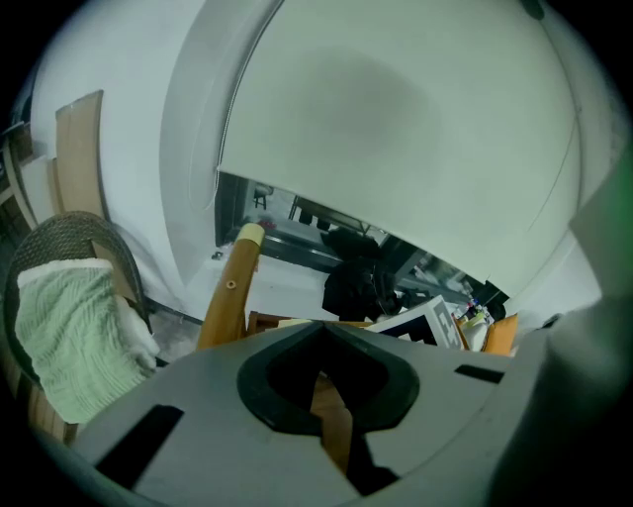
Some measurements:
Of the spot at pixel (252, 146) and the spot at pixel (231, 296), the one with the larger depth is the spot at pixel (252, 146).
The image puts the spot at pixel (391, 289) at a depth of 689 mm.
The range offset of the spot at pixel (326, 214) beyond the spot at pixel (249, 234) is 1131 mm.
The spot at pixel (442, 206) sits 455 mm from the camera.
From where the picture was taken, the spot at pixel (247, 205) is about 836 mm away.
